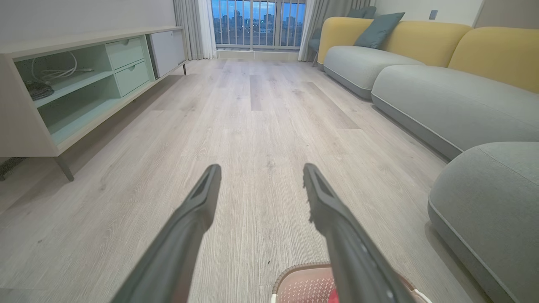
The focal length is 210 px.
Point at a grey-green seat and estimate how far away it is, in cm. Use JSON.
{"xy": [483, 197], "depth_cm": 49.8}
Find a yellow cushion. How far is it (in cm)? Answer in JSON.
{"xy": [423, 40], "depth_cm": 188.3}
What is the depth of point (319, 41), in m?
3.25
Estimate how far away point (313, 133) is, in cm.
132.2
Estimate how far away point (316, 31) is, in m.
3.44
